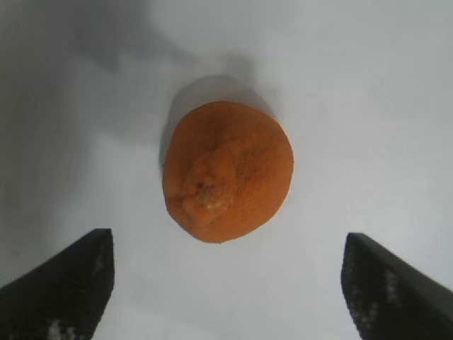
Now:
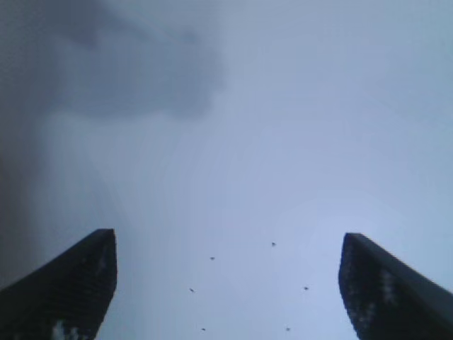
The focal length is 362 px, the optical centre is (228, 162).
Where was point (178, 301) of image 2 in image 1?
[165, 230]
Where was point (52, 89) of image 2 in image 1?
out of view
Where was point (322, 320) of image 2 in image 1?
hidden
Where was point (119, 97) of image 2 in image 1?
out of view
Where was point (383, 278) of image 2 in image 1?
on the gripper
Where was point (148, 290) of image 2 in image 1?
[127, 213]
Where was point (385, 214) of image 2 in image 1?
out of view
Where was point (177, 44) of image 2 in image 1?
out of view
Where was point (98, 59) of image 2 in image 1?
out of view
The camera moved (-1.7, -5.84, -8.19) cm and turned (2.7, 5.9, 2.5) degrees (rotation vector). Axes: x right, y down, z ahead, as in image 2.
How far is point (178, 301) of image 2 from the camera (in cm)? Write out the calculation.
In image 1: (165, 230)
Lens distortion: small
With the camera's turn undone = (165, 230) rotated by (-2.7, -5.9, -2.5) degrees = (128, 253)
Disparity in x = 128 - 178 = -50 px
Pixels from centre = 128 - 228 = -100 px
Depth = (focal length * move right - pixels from centre * move ahead) / disparity = (362 * (-1.7) - (-100) * (-8.19)) / (-50) = (-615.4 - 819) / (-50) = -1434.4 / (-50) = 28.7 cm
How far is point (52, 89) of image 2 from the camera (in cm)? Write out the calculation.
In image 1: out of view, so can't triangulate
Estimated depth ~ 27.4 cm
